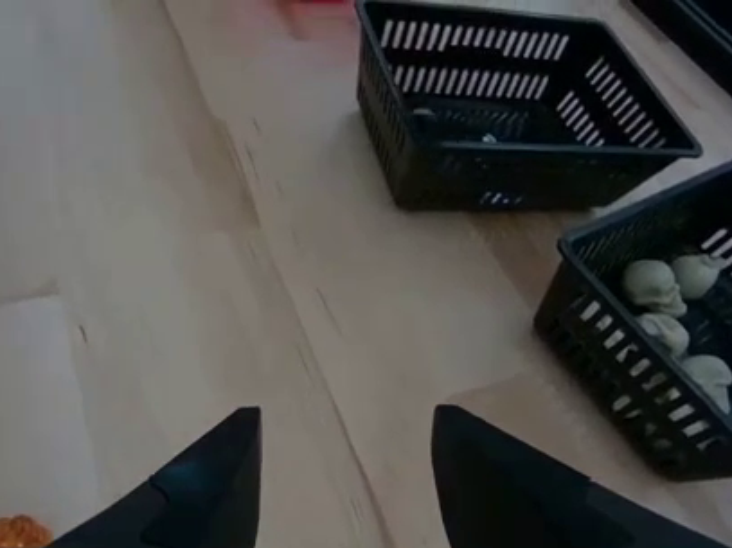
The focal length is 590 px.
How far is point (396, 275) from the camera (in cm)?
27.3
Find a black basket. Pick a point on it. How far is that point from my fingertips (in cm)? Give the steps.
Where the fingertips would meet: pixel (347, 424), depth ~ 10.9 cm
Black basket: pixel (522, 119), depth ~ 34.9 cm
Ahead = object depth - fingertip depth = 34.9 - 10.9 = 24.0 cm
Right of the fingertips ~ 12.9 cm
Down from the fingertips ~ -14.2 cm
Total distance = sqrt(ahead**2 + right**2 + down**2) = sqrt(24.0**2 + 12.9**2 + (-14.2)**2) = 30.7 cm
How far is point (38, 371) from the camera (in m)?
0.215
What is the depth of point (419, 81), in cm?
34.0
